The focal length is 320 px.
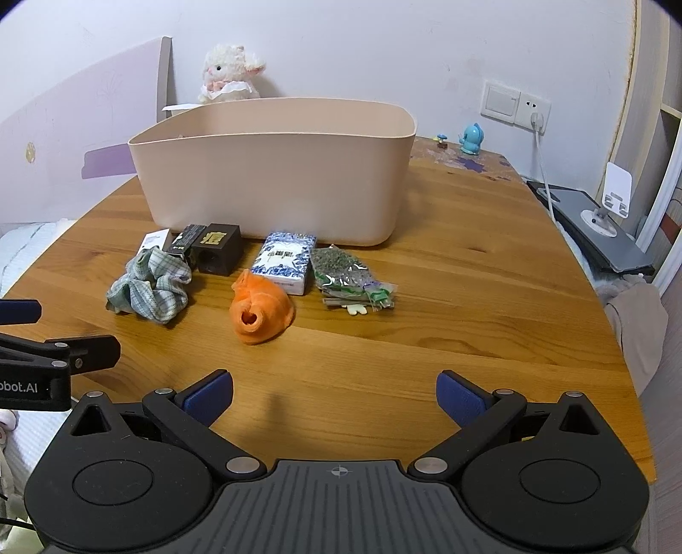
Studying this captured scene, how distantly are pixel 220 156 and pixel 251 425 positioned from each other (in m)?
0.21

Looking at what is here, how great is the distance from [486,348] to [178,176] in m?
0.31

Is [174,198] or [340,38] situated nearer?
[174,198]

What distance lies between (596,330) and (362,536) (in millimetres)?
333

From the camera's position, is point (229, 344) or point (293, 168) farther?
point (293, 168)

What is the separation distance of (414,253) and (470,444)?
0.27m

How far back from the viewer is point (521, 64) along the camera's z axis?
485 mm

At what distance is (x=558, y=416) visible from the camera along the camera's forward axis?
0.07 metres

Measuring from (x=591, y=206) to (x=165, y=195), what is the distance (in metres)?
0.84

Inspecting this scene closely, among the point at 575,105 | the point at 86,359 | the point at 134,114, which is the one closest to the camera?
the point at 86,359

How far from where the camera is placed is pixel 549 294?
0.28m

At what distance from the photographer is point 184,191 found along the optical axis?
27.3 cm

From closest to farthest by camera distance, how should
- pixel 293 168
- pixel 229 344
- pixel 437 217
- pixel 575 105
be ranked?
pixel 229 344 < pixel 293 168 < pixel 437 217 < pixel 575 105

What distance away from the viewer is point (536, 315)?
0.857 feet

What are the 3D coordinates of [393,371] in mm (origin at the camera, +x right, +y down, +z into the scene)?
(37, 51, 216)

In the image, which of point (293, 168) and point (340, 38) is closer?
point (293, 168)

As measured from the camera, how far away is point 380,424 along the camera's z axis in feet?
0.61

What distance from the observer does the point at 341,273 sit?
0.805 feet

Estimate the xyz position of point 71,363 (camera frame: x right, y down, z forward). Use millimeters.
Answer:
(-136, 33, 117)

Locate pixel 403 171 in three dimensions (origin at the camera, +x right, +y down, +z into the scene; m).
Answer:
(0.056, -0.112, 0.263)

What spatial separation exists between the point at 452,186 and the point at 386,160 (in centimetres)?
26.0

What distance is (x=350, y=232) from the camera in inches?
11.68

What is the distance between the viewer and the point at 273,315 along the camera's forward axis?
8.81 inches
